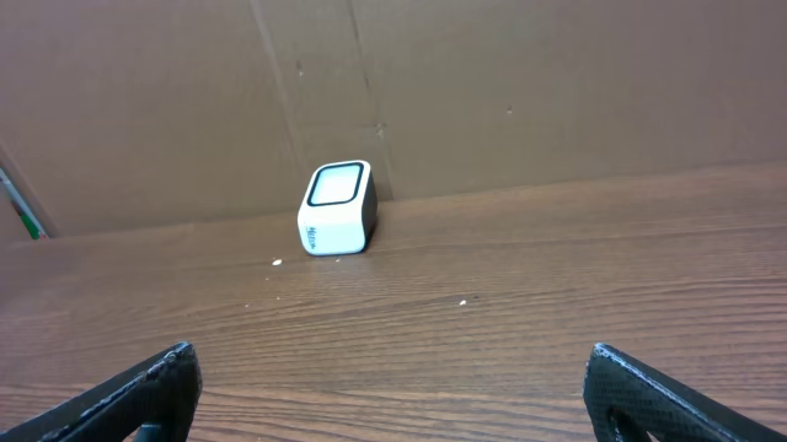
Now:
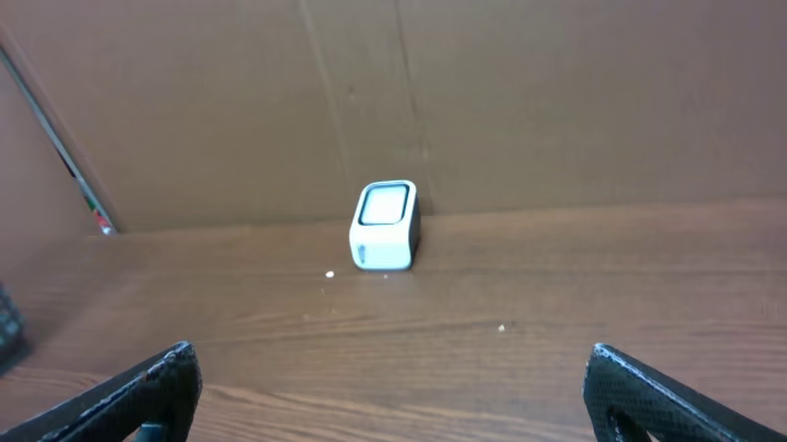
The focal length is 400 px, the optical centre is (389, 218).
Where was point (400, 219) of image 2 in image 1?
[352, 197]
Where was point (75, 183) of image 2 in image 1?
[3, 187]
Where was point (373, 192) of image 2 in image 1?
[324, 172]
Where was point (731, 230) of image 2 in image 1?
[698, 195]
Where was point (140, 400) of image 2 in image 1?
on the gripper
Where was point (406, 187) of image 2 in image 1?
[360, 165]
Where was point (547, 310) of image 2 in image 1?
[512, 281]
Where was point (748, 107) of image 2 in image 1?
[705, 69]
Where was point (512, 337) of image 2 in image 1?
[474, 310]
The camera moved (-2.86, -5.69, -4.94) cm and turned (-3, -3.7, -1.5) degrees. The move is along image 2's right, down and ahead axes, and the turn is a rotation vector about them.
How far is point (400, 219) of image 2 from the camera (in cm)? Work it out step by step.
Same point in image 1: (352, 197)
Lens distortion: small
Corrected for the turn = (352, 197) rotated by (3, 3.7, 1.5) degrees = (379, 175)
Disparity in y = 175 - 219 = -44 px
Pixels from centre = 175 - 218 = -43 px
Depth = (focal length * move down - pixels from centre * move ahead) / disparity = (400 * (-5.69) - (-43) * (-4.94)) / (-44) = (-2276 - 212.42) / (-44) = -2488.42 / (-44) = 56.6 cm
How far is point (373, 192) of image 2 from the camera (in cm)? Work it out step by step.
Same point in image 1: (324, 172)
Lens distortion: small
Corrected for the turn = (324, 172) rotated by (3, 3.7, 1.5) degrees = (351, 150)
Disparity in y = 150 - 192 = -42 px
Pixels from centre = 150 - 218 = -68 px
Depth = (focal length * move down - pixels from centre * move ahead) / disparity = (400 * (-5.69) - (-68) * (-4.94)) / (-42) = (-2276 - 335.92) / (-42) = -2611.92 / (-42) = 62.2 cm
